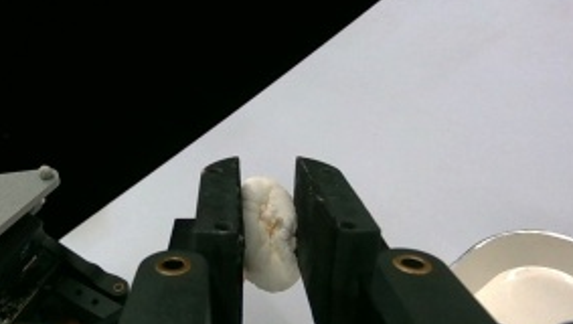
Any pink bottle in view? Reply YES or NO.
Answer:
NO.
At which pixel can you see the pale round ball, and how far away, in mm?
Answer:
268,231, 92 mm
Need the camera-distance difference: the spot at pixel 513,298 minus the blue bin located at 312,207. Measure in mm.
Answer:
The camera can't see the blue bin from here.
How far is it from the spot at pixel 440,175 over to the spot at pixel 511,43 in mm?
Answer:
The segment joining the spot at pixel 440,175 and the spot at pixel 511,43 has a length of 144 mm.
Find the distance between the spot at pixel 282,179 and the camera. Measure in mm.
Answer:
Looking through the camera, the spot at pixel 282,179 is about 363 mm away.
